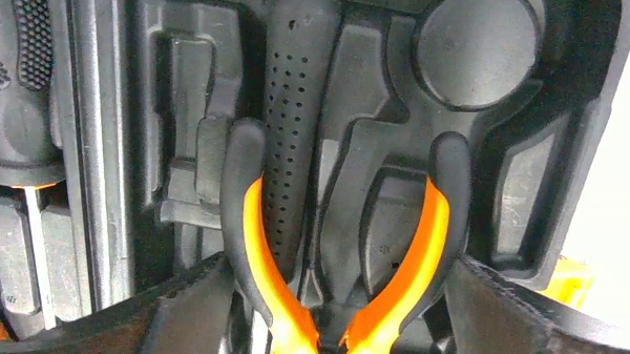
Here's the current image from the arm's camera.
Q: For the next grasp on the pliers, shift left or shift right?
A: Right
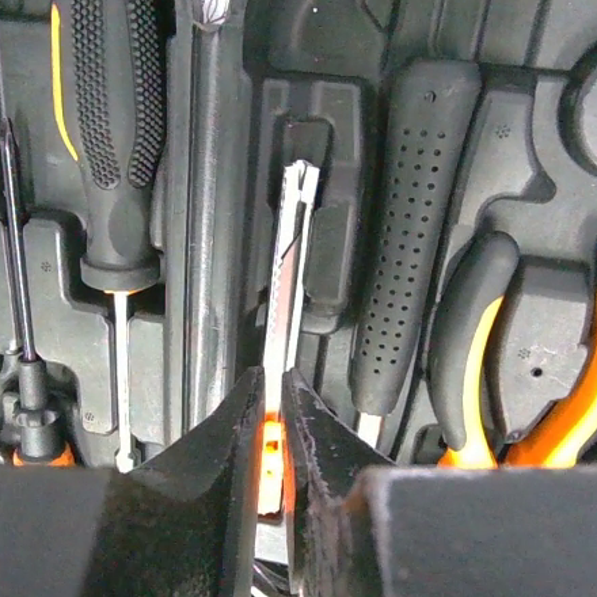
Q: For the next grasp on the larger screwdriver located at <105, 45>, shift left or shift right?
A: Left
